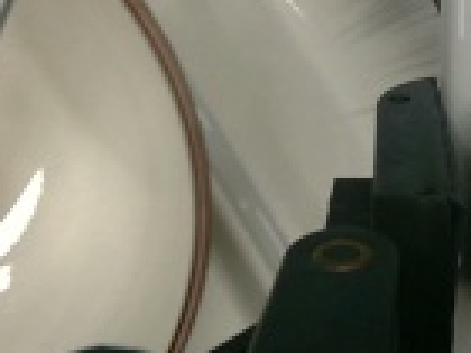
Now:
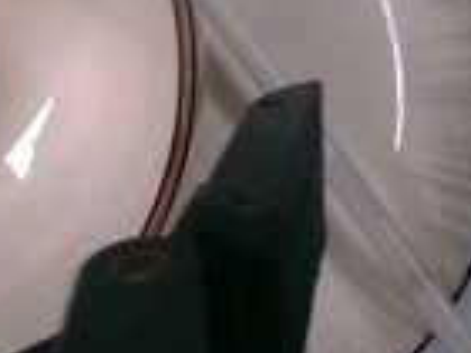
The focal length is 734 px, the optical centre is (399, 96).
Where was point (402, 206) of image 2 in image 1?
hidden
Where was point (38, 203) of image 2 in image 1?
[13, 315]
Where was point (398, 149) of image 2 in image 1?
hidden
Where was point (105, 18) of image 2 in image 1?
[101, 140]
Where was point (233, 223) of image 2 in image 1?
on the gripper
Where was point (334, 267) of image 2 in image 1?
out of view
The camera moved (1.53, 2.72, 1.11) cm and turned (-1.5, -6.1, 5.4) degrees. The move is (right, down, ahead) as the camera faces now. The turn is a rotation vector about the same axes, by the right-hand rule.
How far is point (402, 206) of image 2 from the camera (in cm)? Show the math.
In image 1: hidden, so can't triangulate
Depth by eye ≈ 17.5 cm
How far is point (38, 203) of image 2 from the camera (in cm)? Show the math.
In image 1: (13, 315)
Lens distortion: small
Without the rotation = (13, 315) rotated by (1.5, 6.1, -5.4) degrees = (130, 314)
Parallax in y = 314 - 203 = 111 px
Pixels from centre = 314 - 96 = 218 px
Depth = (focal length * move down - pixels from centre * move ahead) / parallax = (734 * 2.72 - 218 * 1.11) / 111 = (1996.48 - 241.98) / 111 = 1754.5 / 111 = 15.8 cm
